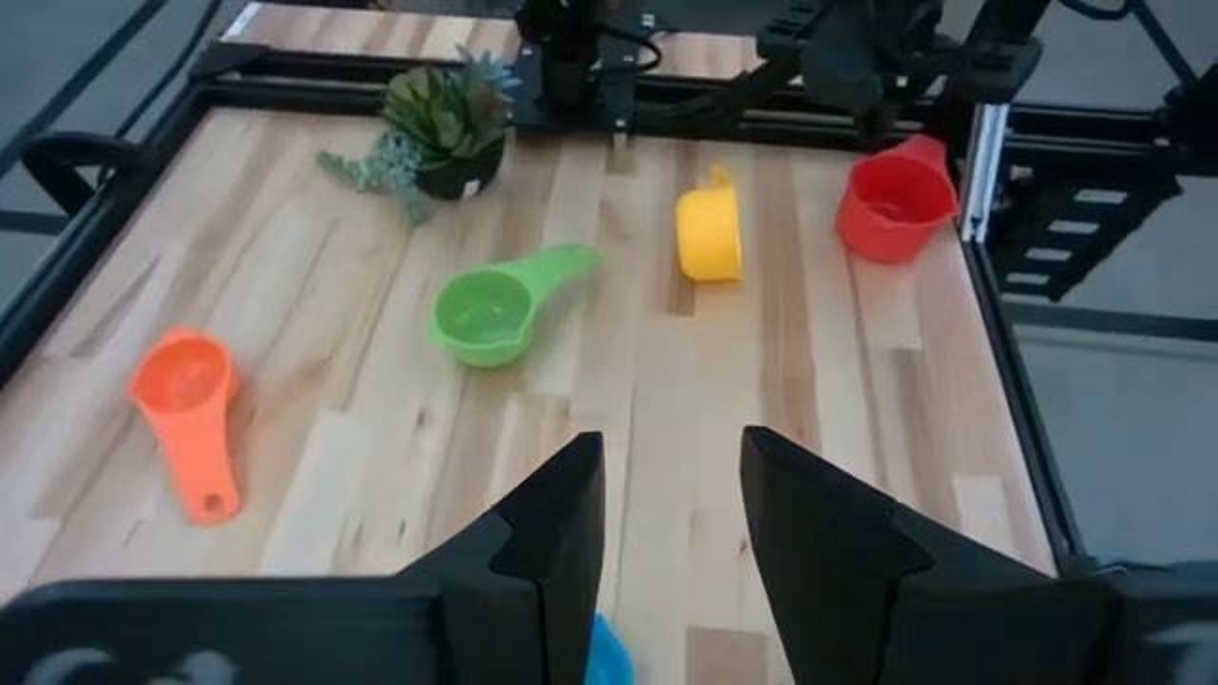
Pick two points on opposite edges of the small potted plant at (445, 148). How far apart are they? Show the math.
Real span ≈ 10.2 cm
Edges: (389, 92), (482, 185)
Span in pixels = √((482 - 389)² + (185 - 92)²) = 132 px
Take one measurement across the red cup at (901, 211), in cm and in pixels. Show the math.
Real span ≈ 8.9 cm
Edges: (876, 155), (920, 250)
Span in pixels = √((920 - 876)² + (250 - 155)²) = 105 px
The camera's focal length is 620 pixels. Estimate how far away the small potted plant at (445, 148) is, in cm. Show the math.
Depth = focal length × real span / span in pixels = 620 × 10.2 / 132 = 47.9 cm
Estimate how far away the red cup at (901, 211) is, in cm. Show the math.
Depth = focal length × real span / span in pixels = 620 × 8.9 / 105 = 52.6 cm
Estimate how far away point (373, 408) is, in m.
0.44
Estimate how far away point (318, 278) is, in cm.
50.4
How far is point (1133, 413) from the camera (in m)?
1.42
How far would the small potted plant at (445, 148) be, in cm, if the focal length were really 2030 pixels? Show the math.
Depth = focal length × real span / span in pixels = 2030 × 10.2 / 132 = 156.9 cm
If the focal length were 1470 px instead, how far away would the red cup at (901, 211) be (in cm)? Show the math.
Depth = focal length × real span / span in pixels = 1470 × 8.9 / 105 = 124.6 cm
